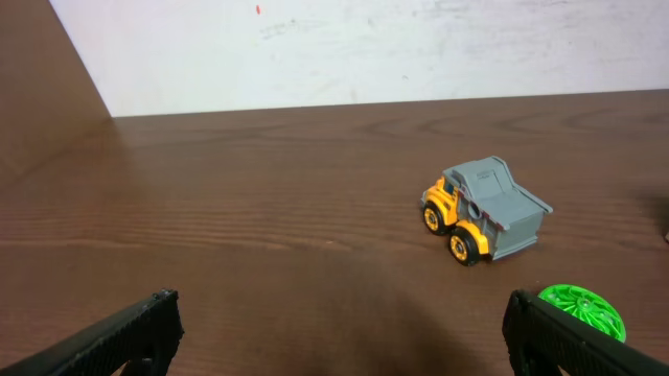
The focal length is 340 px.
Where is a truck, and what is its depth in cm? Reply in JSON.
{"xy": [482, 210], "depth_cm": 26.6}
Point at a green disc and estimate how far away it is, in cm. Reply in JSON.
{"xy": [577, 301], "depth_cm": 23.3}
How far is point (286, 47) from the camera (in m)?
0.56
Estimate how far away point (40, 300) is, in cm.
31.4
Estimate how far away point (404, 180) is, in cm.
40.9
